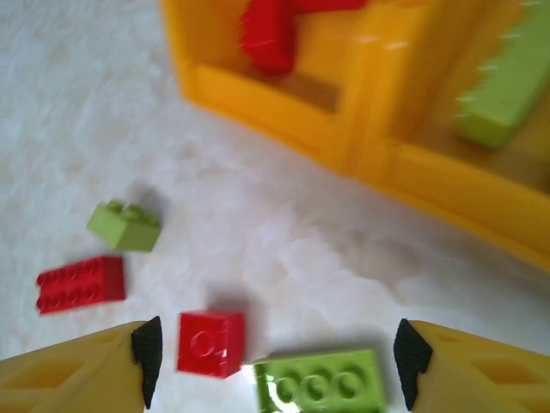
The red lego near (90, 281) measures 3 centimetres across.
The z-distance from the camera to the red lego near (90, 281) is 23 centimetres.
Weighing the stray lime brick near (131, 228) against the lime green brick near (495, 107) for camera distance, the nearer is the lime green brick.
